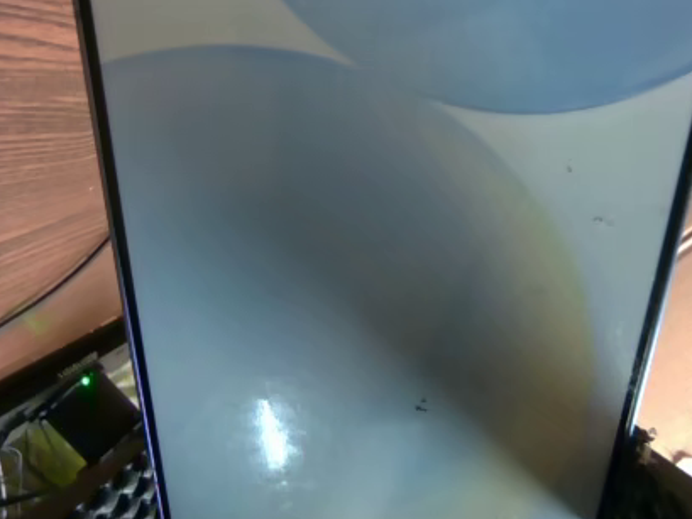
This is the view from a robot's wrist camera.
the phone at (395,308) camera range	8 cm.
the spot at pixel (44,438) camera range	47 cm.
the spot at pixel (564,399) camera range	8 cm.
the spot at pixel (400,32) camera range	6 cm.
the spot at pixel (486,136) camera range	7 cm.
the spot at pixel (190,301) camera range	8 cm.
